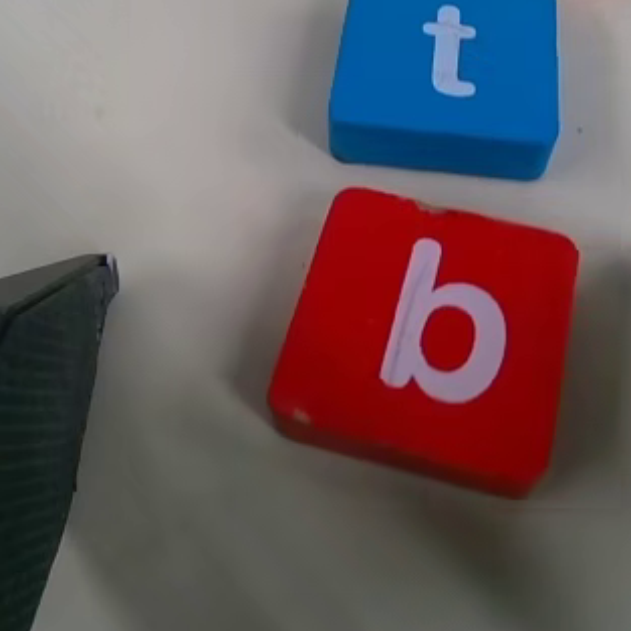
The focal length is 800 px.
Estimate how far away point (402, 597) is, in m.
0.091
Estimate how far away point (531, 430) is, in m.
0.088
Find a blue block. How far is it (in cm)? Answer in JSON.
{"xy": [446, 85], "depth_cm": 10.9}
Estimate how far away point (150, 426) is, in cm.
9.9
